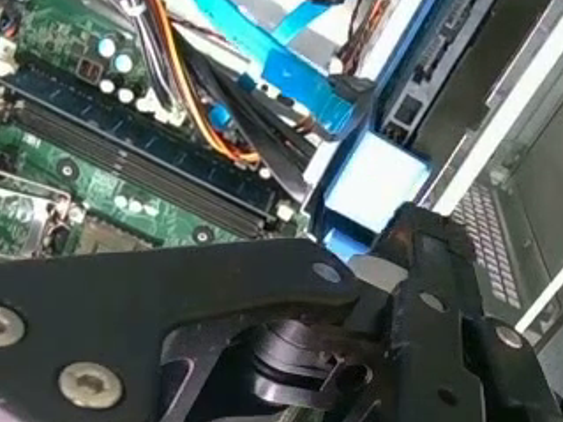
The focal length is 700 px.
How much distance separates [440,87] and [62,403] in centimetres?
15.2

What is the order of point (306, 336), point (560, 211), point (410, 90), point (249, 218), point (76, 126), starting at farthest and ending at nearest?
1. point (249, 218)
2. point (76, 126)
3. point (560, 211)
4. point (410, 90)
5. point (306, 336)

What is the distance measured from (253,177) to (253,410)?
252mm

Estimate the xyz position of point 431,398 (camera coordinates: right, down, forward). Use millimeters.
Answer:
(19, 24, 85)

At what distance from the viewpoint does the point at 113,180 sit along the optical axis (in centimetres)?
37.6

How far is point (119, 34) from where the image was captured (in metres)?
0.343

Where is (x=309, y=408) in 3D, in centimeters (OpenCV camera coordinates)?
(0.4, 3.1, 10.7)

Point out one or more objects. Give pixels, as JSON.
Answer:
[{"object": "flat blue wire", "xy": [209, 0]}]

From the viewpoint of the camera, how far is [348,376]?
10.6 cm

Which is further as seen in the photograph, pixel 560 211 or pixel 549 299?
pixel 560 211

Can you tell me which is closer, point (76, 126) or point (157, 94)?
point (157, 94)

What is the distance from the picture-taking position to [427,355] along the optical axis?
0.311ft

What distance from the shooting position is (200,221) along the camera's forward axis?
0.379 metres

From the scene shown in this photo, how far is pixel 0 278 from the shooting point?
0.267 ft

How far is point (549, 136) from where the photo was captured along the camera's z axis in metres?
0.330

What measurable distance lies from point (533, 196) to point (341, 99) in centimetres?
18.5

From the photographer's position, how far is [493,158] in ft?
1.165

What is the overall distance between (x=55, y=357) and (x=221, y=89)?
22.7 centimetres
